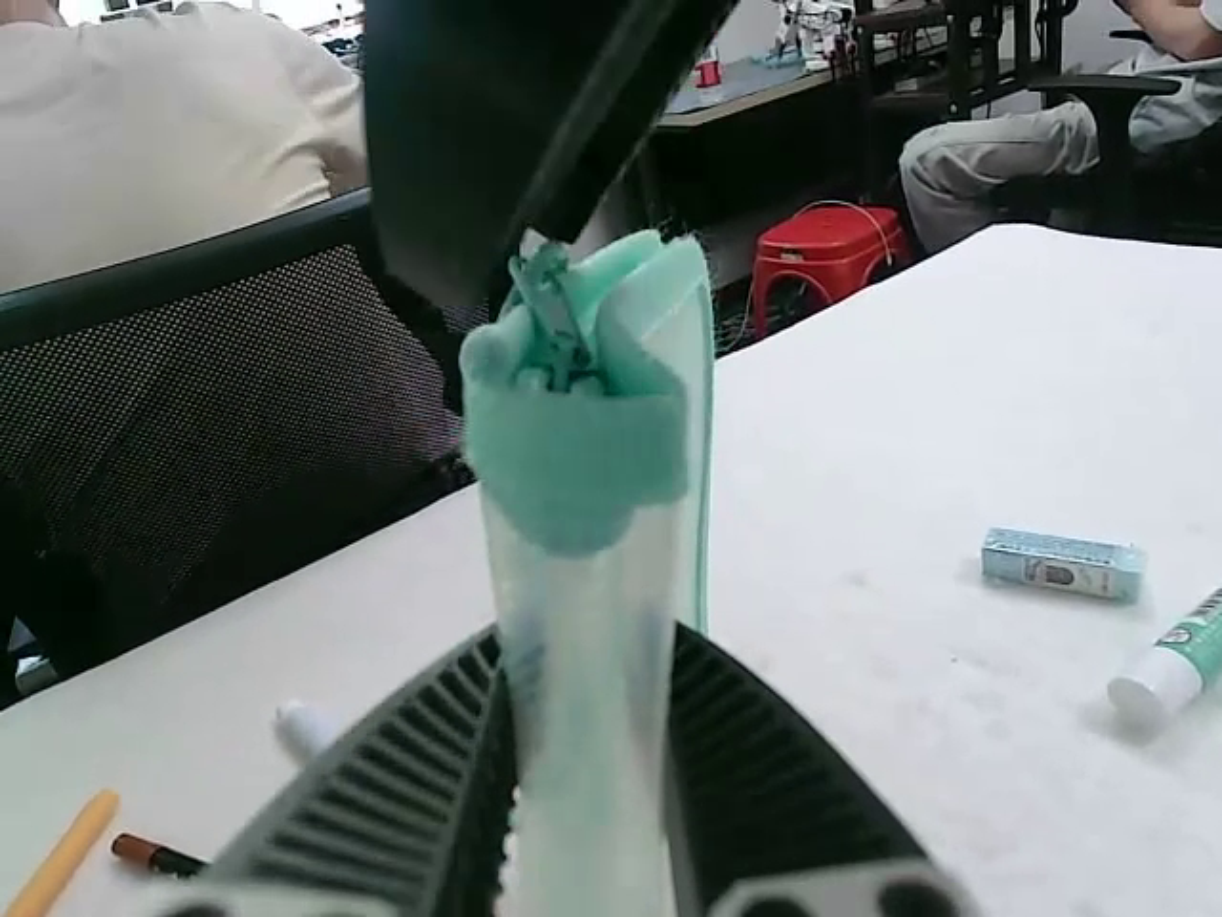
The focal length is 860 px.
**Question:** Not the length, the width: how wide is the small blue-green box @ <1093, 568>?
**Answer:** around 2.0 cm

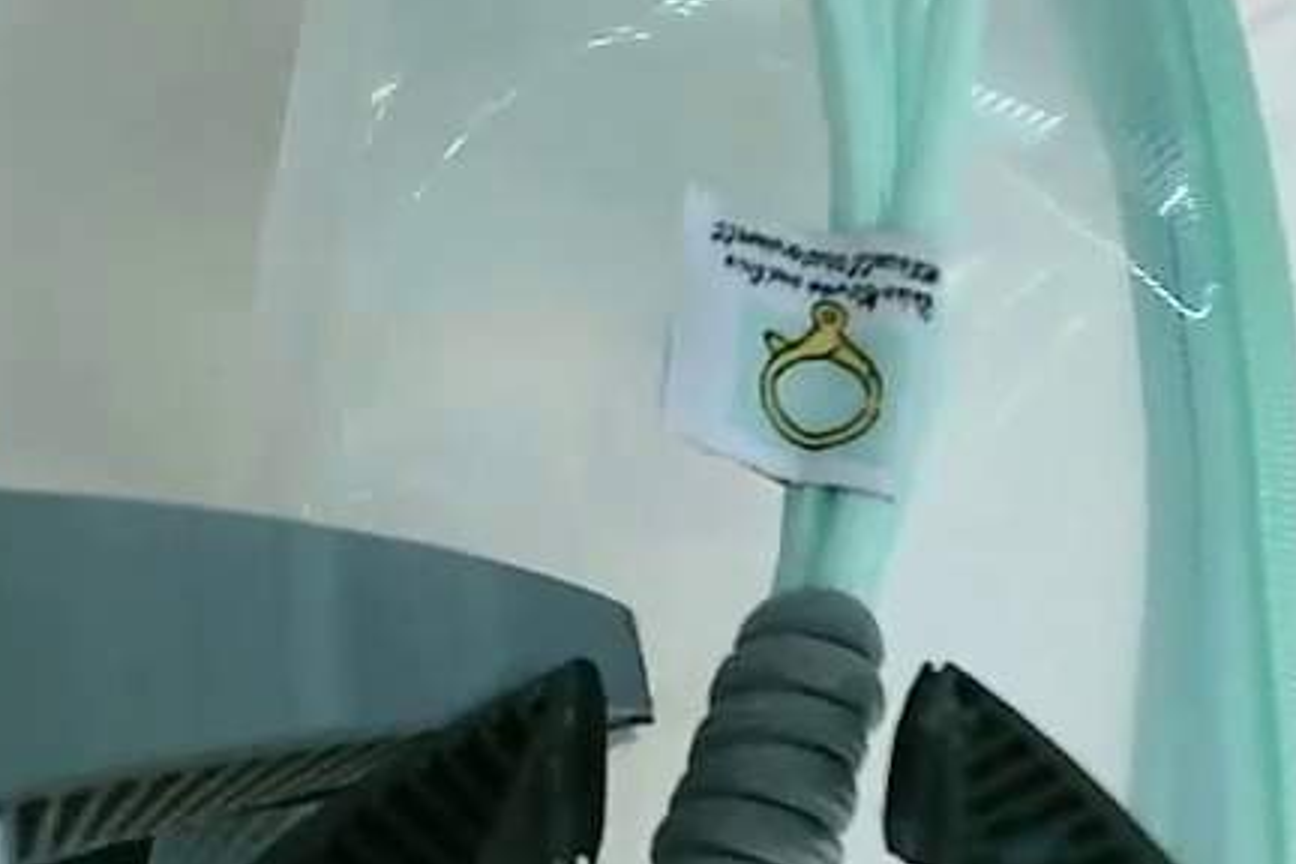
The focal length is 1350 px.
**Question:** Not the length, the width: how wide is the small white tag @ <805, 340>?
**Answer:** around 3.0 cm

